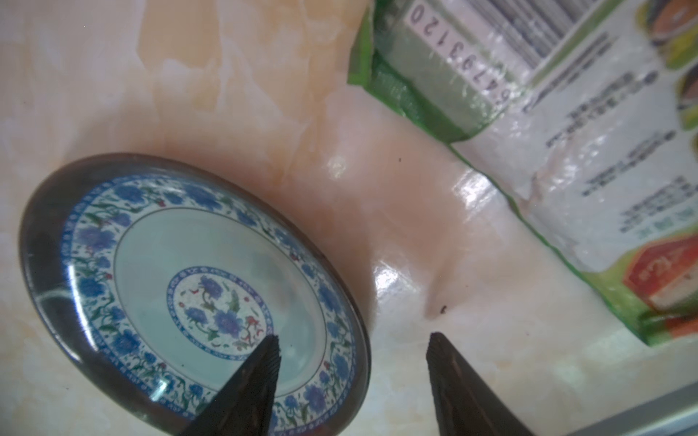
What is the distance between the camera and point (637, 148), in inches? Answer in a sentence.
Relative to the camera, point (637, 148) sits at a depth of 2.5 inches.
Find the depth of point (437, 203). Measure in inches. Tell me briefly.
The photo places point (437, 203) at a depth of 3.4 inches.
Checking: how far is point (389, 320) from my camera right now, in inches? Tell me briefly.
The photo places point (389, 320) at a depth of 4.3 inches.
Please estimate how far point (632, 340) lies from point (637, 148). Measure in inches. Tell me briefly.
The distance from point (632, 340) to point (637, 148) is 3.2 inches.
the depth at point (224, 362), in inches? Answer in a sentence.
Seen from the camera, point (224, 362) lies at a depth of 5.2 inches.
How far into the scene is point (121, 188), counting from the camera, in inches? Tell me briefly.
Looking through the camera, point (121, 188) is about 3.5 inches away.
